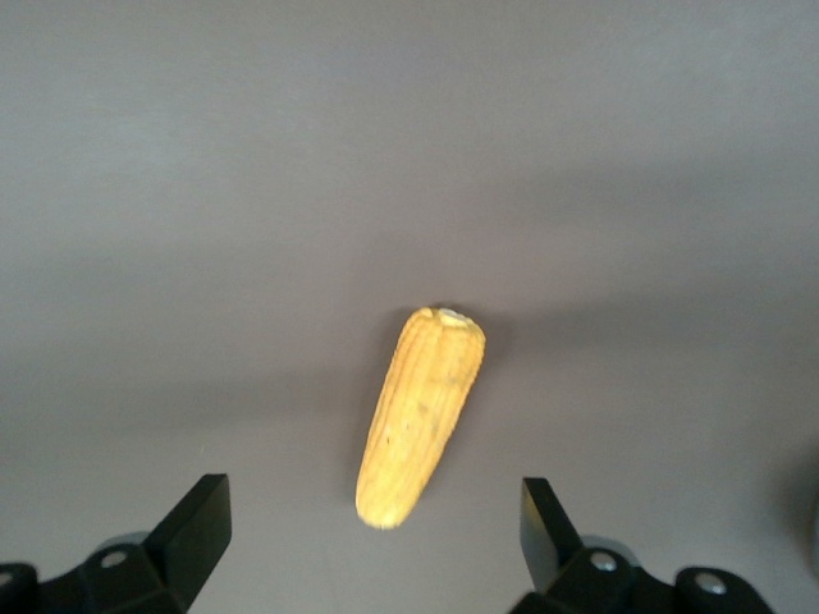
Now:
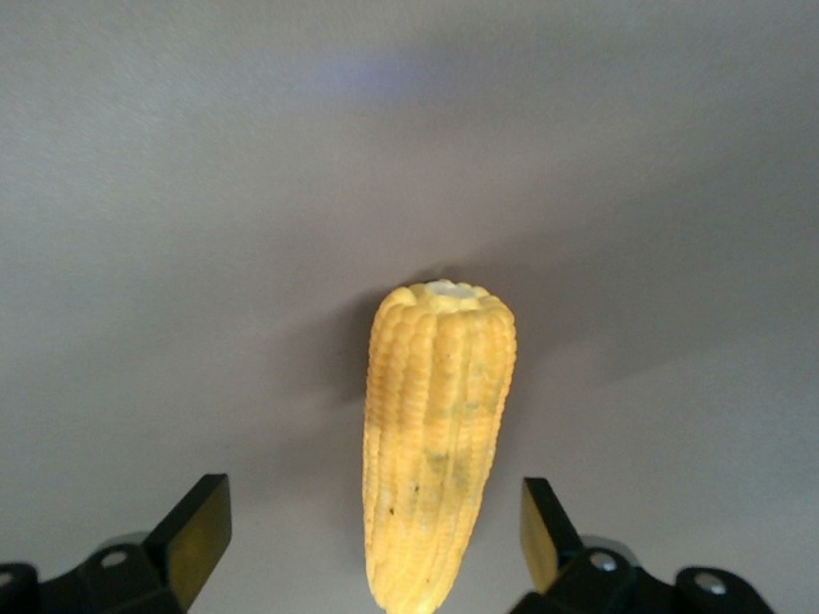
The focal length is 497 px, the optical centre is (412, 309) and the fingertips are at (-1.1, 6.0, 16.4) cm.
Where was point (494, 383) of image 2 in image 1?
[466, 372]
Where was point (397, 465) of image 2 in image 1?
[399, 409]
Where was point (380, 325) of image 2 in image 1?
[410, 325]
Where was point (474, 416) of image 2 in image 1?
[450, 387]
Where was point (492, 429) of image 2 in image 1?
[459, 400]
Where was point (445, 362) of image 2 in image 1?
[443, 352]
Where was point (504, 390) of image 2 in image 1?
[472, 380]
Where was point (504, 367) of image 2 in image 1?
[474, 365]
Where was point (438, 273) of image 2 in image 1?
[447, 305]
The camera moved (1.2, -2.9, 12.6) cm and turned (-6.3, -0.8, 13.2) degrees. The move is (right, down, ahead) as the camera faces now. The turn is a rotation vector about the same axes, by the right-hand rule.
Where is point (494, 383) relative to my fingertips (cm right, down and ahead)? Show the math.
Same point in image 1: (466, 372)
Lens distortion: small
Without the rotation = (466, 372) rotated by (6.3, 0.8, -13.2) degrees = (479, 303)
Disparity in y = 303 - 383 = -80 px
Pixels from centre = 303 - 309 = -6 px
Depth = (focal length × move down - pixels from centre × move ahead) / disparity = (497 × (-2.9) - (-6) × 12.6) / (-80) = (-1441.3 - (-75.6)) / (-80) = -1365.7 / (-80) = 17.1 cm
Right of the camera = (x - centre x) × depth / focal length = (494 - 412) × 17.1 / 497 = 2.8 cm
Down from the camera = (y - centre y) × depth / focal length = (383 - 309) × 17.1 / 497 = 2.5 cm
From the fingertips = (right, down, depth) - fingertips = (2.8, 2.5, 17.1) - (-1.1, 6.0, 16.4) = (3.9, -3.5, 0.7) cm
Between the fingers? no
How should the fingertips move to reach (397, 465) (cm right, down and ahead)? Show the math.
Same point in image 1: (399, 409)
Lens distortion: small
Without the rotation = (399, 409) rotated by (6.3, 0.8, -13.2) degrees = (423, 353)
Disparity in y = 353 - 465 = -112 px
Pixels from centre = 353 - 309 = 44 px
Depth = (focal length × move down - pixels from centre × move ahead) / disparity = (497 × (-2.9) - 44 × 12.6) / (-112) = (-1441.3 - 554.4) / (-112) = -1995.7 / (-112) = 17.8 cm
Right of the camera = (x - centre x) × depth / focal length = (397 - 412) × 17.8 / 497 = -0.5 cm
Down from the camera = (y - centre y) × depth / focal length = (465 - 309) × 17.8 / 497 = 5.6 cm
From the fingertips = (right, down, depth) - fingertips = (-0.5, 5.6, 17.8) - (-1.1, 6.0, 16.4) = (0.6, -0.4, 1.4) cm
Between the fingers? maybe
